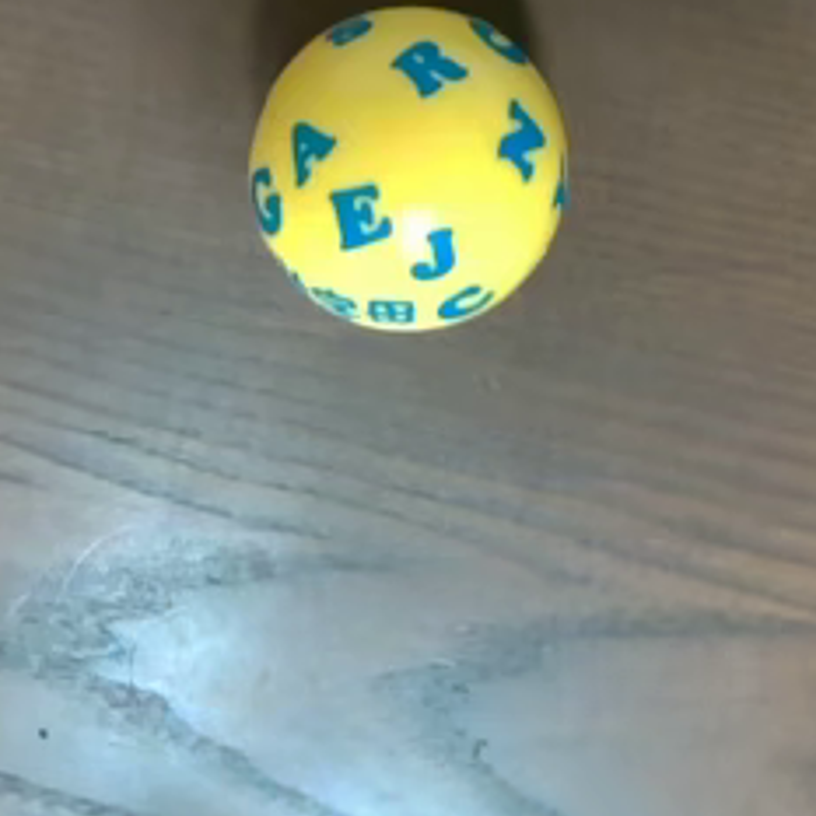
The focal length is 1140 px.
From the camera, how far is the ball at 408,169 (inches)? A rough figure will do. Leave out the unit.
8
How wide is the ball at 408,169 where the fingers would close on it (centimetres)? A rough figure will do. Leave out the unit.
6
